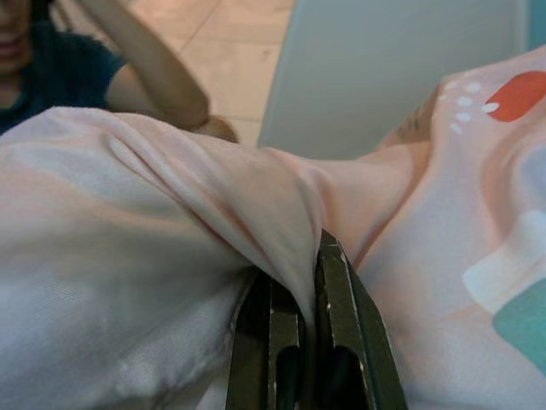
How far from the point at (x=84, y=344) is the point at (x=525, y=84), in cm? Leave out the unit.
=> 16
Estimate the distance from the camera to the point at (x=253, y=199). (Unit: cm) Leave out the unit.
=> 7
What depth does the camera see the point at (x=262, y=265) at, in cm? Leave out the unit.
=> 7
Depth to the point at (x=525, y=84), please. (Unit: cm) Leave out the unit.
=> 13
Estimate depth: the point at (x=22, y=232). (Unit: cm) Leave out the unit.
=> 6
